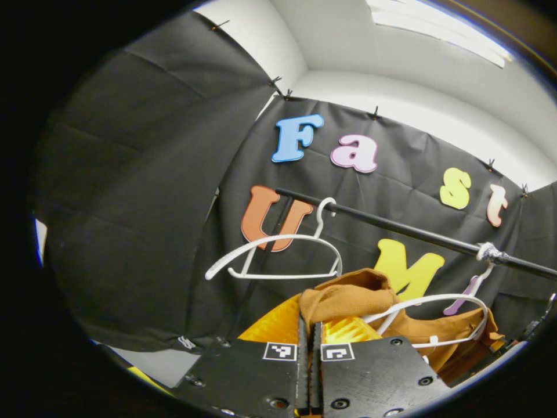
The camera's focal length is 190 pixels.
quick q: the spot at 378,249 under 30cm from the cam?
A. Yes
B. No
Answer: B
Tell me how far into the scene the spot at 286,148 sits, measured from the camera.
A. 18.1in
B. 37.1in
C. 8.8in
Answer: B
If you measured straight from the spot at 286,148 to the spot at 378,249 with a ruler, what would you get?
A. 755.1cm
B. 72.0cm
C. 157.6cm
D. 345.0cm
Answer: B
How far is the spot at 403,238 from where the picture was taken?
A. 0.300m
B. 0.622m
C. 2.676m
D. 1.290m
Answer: B
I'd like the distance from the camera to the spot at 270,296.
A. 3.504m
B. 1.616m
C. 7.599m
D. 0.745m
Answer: D
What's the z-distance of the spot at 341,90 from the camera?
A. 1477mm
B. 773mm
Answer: A
